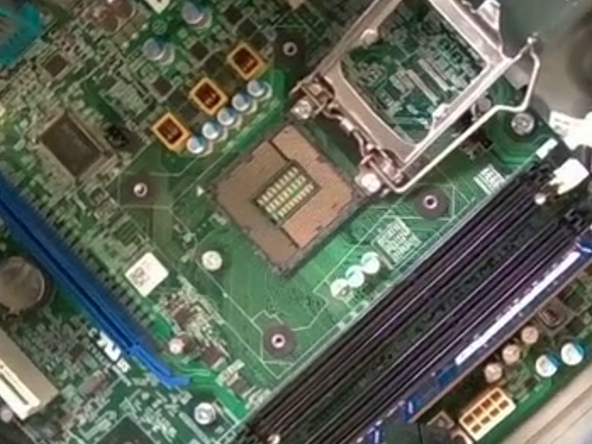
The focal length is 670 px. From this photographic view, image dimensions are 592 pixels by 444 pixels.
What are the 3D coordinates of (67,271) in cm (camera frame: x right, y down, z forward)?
(-8.2, 1.8, 25.1)

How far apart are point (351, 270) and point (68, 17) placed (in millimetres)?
141

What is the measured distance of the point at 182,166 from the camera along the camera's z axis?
0.254 metres

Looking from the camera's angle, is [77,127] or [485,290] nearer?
[485,290]

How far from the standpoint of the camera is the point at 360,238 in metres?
0.244

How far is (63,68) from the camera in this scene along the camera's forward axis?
26.0 cm

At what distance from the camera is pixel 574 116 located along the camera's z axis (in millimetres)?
242

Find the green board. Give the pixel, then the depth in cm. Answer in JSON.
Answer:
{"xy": [85, 190], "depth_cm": 26.0}

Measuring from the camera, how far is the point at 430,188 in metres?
0.241

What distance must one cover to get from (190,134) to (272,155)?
30 mm

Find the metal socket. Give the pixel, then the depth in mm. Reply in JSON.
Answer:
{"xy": [413, 82], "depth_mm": 241}

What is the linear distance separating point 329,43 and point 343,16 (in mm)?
11

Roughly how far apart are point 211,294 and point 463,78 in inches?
4.78

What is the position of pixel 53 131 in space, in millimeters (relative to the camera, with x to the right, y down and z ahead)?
(-89, -33, 260)

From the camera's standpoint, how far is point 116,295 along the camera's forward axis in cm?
25.8

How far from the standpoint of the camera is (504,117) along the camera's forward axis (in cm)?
23.6

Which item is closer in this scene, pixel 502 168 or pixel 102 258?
pixel 502 168

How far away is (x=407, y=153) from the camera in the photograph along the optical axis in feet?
0.758
